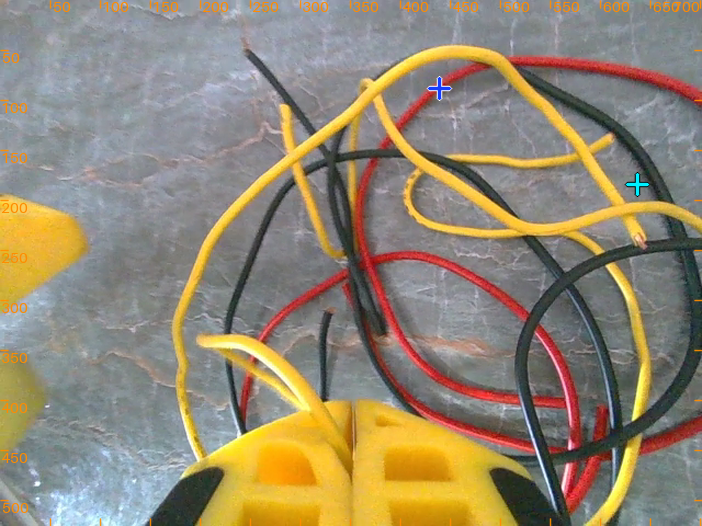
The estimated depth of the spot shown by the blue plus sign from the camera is 15.9 centimetres.
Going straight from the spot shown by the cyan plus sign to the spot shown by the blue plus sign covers 7.5 centimetres.
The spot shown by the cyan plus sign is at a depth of 13.2 centimetres.
